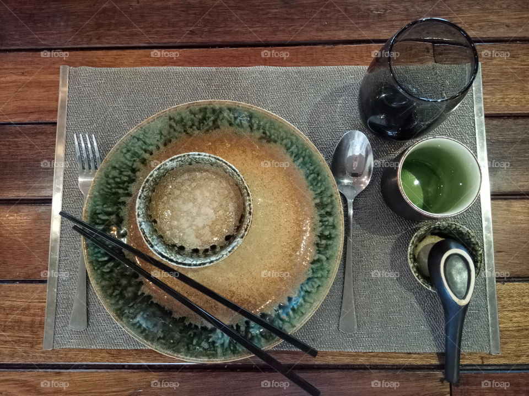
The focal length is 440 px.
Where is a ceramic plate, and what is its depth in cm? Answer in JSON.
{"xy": [265, 252], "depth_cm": 41.7}
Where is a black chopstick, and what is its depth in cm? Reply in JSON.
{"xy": [195, 285], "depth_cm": 39.2}
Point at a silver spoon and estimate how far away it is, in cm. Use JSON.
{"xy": [350, 186], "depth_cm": 44.4}
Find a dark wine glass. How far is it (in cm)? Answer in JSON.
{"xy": [417, 78], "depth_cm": 40.5}
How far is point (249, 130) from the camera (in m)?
0.417
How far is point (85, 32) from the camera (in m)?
0.506
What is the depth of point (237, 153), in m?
0.422
